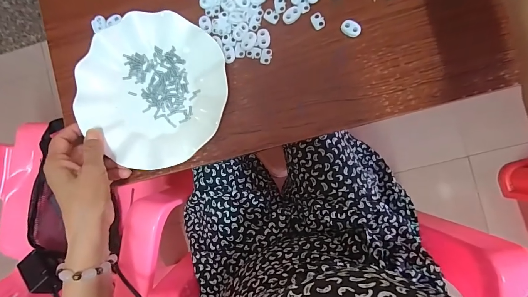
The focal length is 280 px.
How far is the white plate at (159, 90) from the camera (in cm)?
35.0
